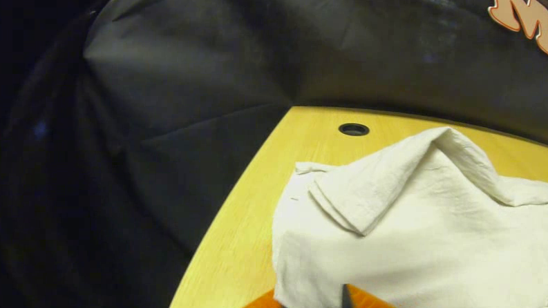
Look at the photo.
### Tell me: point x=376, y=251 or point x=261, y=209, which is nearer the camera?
point x=376, y=251

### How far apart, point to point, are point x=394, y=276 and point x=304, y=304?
2.6 inches

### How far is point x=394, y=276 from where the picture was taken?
4.3 inches

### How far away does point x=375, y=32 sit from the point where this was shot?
12.5 inches

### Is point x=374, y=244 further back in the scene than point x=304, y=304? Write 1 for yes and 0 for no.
1

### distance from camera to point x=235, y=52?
15.1 inches

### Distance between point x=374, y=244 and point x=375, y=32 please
15.5 inches

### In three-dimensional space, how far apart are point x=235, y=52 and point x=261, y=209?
13.5 inches

